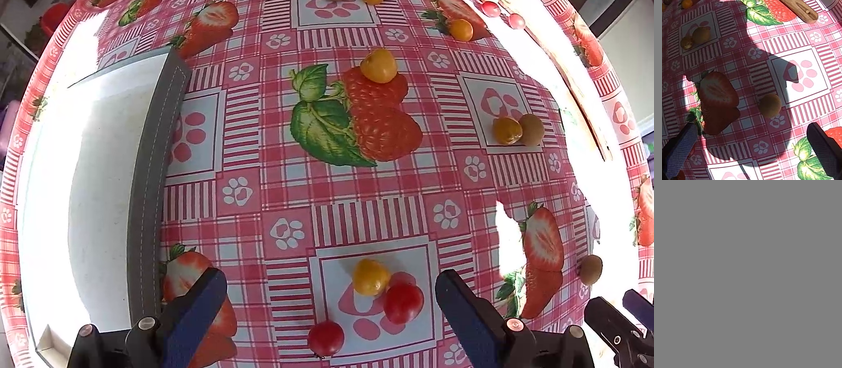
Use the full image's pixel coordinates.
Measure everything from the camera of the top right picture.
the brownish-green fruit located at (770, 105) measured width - 2.7 centimeters
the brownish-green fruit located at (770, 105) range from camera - 14.1 centimeters
